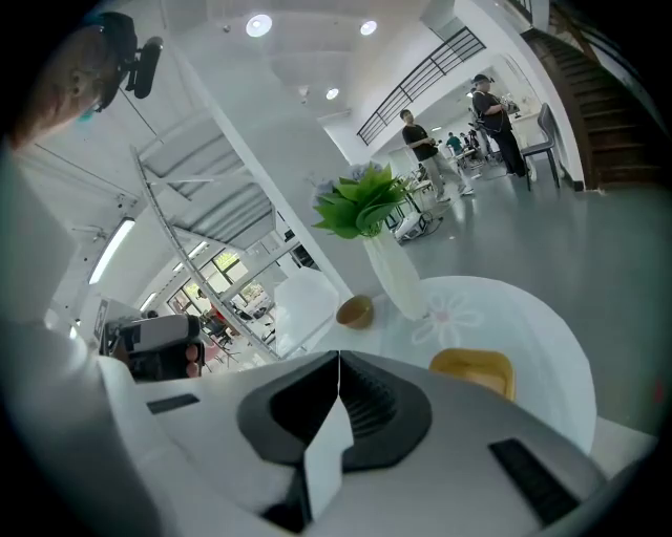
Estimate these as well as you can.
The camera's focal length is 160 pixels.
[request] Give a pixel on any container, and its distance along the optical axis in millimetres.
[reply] (473,370), 165 millimeters
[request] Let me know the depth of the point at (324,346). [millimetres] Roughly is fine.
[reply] 442 millimeters
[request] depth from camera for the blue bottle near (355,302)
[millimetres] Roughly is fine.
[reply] Blue bottle not found
